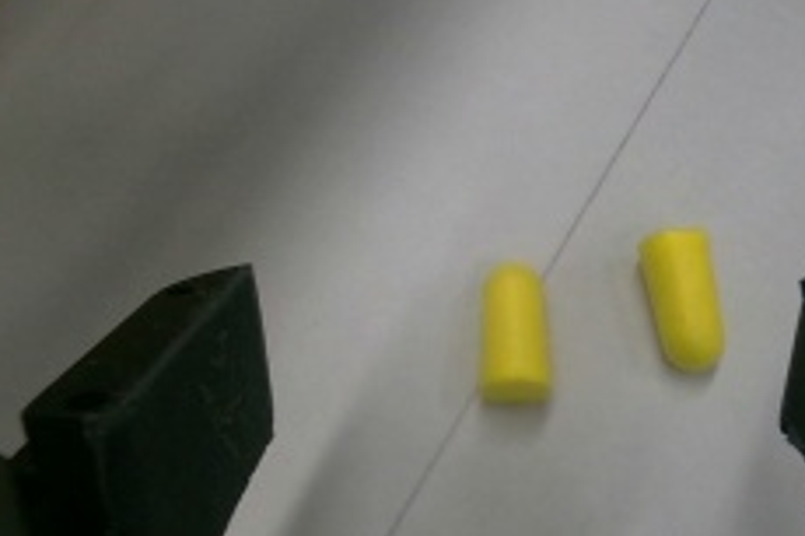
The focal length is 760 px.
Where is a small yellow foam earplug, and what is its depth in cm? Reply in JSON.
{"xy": [516, 317], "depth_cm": 13.0}
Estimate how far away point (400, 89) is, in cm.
15.5
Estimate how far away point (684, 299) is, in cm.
13.2
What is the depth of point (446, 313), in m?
0.140
